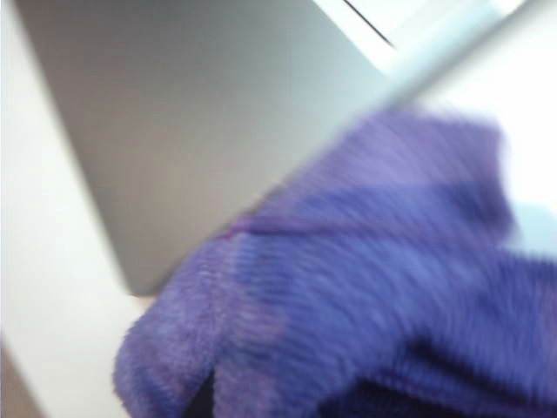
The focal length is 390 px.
> Estimate the real-world distance between the point at column 30, row 74 and the point at column 518, row 187.
about 0.282 metres
> distance from camera to the point at column 92, row 14?
about 0.210 metres
> Does the point at column 518, row 187 or the point at column 57, row 385 sit farther from the camera?
the point at column 57, row 385
> closer to camera: the point at column 30, row 74 or the point at column 389, row 42?
the point at column 389, row 42
> The point at column 540, row 37 closer than 0.3 metres to the lens? (yes/no)
yes
